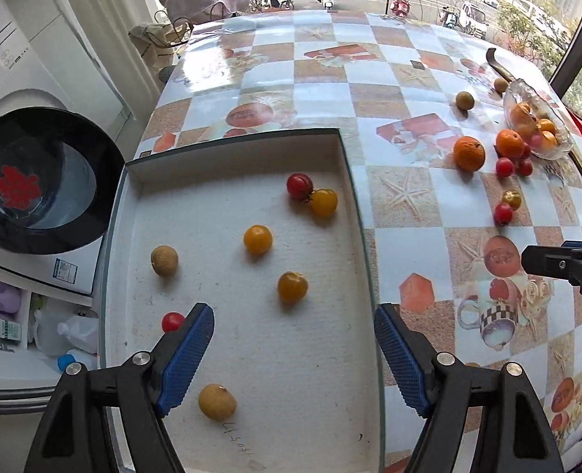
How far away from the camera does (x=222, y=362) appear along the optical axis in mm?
174

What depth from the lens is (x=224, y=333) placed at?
182 mm

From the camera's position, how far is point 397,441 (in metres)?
0.144

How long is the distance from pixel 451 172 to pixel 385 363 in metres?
0.193

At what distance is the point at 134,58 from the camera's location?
2.185 feet

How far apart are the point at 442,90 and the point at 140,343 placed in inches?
17.76

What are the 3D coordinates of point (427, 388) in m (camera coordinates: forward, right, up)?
(0.062, 0.043, -0.047)

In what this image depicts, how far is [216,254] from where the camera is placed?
20.5cm

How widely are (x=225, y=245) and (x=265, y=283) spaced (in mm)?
47

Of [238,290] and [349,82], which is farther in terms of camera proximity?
[349,82]

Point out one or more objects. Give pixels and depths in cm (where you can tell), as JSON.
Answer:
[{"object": "red cherry tomato", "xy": [299, 186], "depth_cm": 20.0}, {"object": "checkered desk", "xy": [395, 78], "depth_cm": 27.2}, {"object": "shallow white tray", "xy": [338, 153], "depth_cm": 21.4}, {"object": "brown longan", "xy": [164, 260], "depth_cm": 18.4}, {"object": "small red tomato", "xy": [172, 321], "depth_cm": 17.1}, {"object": "glass dish", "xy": [516, 96]}]

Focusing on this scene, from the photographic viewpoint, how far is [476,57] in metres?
0.296

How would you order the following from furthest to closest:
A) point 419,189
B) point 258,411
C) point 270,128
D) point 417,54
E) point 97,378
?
point 417,54
point 270,128
point 419,189
point 258,411
point 97,378

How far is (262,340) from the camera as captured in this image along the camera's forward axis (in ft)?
0.587

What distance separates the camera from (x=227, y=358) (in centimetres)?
17.5

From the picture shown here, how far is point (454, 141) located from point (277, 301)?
252 millimetres

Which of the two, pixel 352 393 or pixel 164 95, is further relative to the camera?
pixel 164 95

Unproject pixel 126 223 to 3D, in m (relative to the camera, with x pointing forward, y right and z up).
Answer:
(0.213, -0.159, 0.012)
